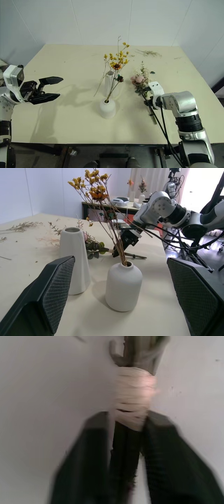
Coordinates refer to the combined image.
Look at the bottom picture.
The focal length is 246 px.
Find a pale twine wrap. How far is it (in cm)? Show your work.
Location: (132, 395)
Opposite edges: (128, 426), (139, 368)
Size in the image = sqrt((139 - 128)^2 + (426 - 368)^2) = 59 px
Actual size ≈ 2.1 cm
Depth = focal length * actual size / size in the image = 246 * 2.1 / 59 = 8.8 cm
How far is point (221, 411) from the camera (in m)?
0.113
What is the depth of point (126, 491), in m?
0.090
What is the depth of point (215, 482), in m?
0.068
